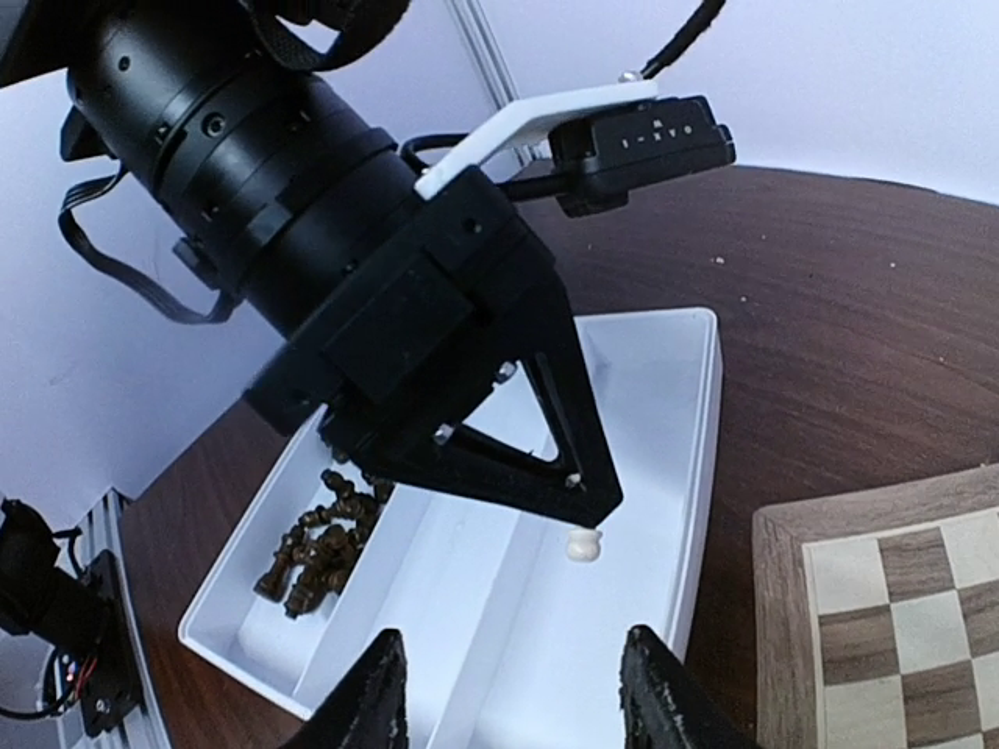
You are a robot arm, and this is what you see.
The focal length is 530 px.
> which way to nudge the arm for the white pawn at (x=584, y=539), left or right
right
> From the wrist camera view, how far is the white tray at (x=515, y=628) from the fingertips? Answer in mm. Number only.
160
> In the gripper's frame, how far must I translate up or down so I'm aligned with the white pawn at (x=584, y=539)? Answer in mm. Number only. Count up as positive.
-24
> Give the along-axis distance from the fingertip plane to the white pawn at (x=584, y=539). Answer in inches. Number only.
2.4
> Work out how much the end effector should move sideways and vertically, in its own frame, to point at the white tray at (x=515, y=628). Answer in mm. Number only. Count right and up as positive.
(2, -122)
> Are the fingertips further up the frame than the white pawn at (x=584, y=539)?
no
